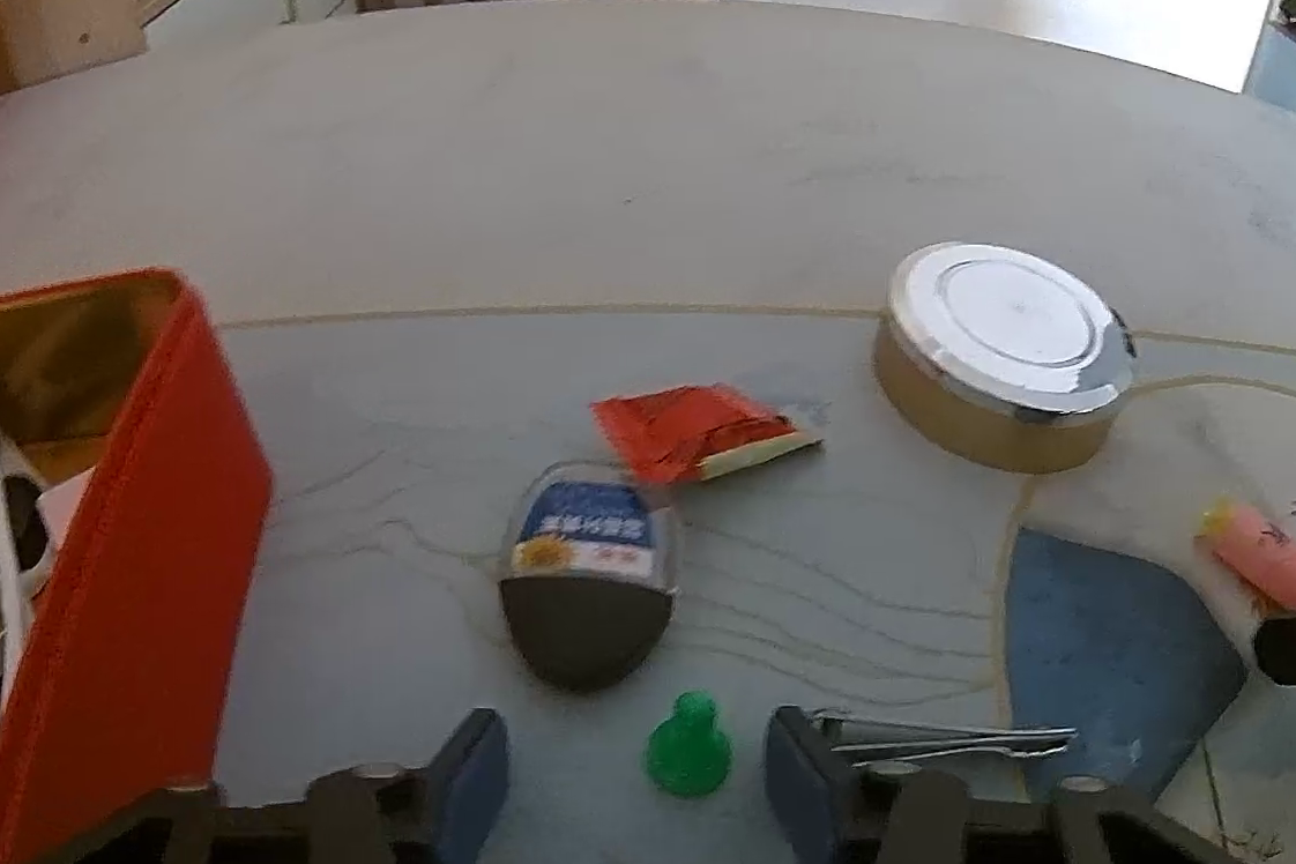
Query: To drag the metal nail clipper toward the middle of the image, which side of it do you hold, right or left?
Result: left
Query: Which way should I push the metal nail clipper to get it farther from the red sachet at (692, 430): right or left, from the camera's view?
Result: right
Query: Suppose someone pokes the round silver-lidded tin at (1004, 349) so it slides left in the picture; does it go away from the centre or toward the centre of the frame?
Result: toward the centre
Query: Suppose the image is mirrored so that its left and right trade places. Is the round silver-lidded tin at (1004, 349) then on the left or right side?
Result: left
